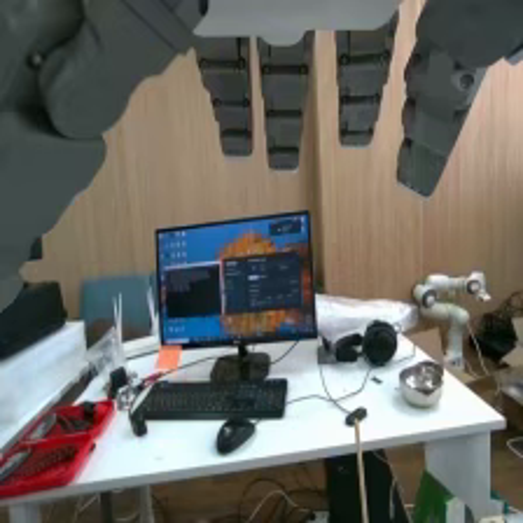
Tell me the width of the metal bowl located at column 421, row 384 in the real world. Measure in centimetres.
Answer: 10.8 centimetres
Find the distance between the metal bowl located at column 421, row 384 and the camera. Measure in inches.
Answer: 33.1 inches
